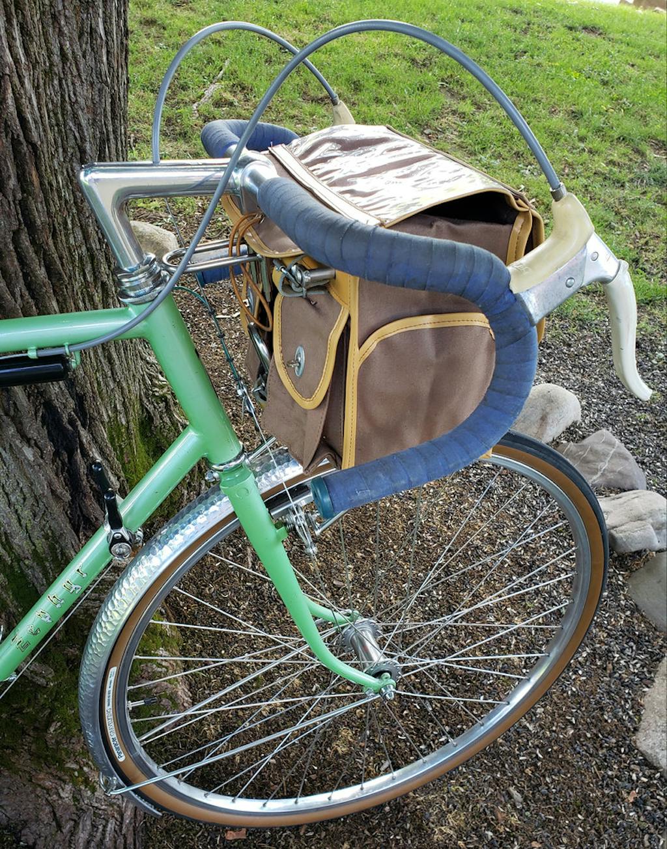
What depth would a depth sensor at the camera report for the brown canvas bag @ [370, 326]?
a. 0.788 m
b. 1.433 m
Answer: a
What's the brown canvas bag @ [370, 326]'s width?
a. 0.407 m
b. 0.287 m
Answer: b
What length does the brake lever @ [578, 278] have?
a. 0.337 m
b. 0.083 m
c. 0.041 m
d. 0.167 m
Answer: d
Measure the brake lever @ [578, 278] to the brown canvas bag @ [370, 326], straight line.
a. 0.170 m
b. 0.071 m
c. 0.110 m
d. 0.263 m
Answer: a
